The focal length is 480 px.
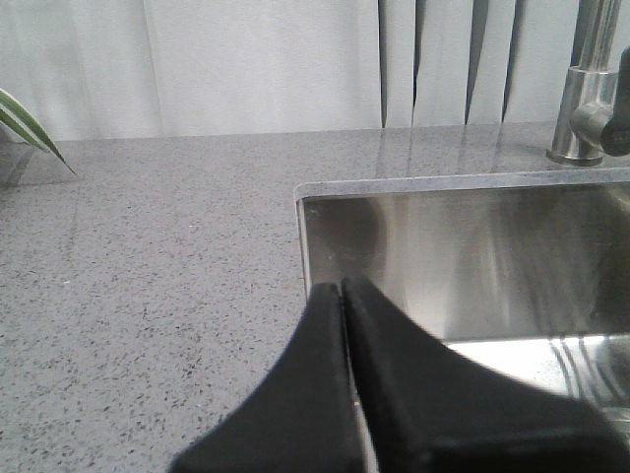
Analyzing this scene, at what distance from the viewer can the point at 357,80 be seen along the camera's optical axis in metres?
0.586

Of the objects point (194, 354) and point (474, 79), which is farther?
point (474, 79)

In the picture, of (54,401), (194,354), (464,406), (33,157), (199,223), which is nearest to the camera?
(464,406)

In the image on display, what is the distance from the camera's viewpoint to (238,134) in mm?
606

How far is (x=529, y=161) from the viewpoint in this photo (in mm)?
508

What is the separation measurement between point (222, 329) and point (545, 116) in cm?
52.4

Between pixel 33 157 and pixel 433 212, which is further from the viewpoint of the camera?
pixel 33 157

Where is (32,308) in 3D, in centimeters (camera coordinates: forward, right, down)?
(29.6, -16.4, 5.6)

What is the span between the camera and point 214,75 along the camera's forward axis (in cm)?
57.2

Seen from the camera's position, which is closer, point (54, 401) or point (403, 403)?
point (403, 403)

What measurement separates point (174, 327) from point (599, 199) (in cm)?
43.5

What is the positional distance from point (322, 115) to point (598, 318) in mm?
398

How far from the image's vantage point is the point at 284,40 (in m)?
0.563

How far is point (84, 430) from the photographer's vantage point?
21.7cm

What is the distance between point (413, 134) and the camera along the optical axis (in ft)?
1.941

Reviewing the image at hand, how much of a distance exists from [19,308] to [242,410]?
0.286 metres

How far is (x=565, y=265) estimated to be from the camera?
20.75 inches

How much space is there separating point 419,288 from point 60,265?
36.0 centimetres

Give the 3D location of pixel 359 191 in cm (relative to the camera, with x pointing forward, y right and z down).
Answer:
(46.5, 5.3, -2.4)

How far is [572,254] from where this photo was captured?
1.701 feet

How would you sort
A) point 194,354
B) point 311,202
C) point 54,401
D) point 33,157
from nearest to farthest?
point 54,401 → point 194,354 → point 311,202 → point 33,157

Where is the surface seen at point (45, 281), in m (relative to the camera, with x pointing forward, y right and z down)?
(0.322, -0.170, 0.042)

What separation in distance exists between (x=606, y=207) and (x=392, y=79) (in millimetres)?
270
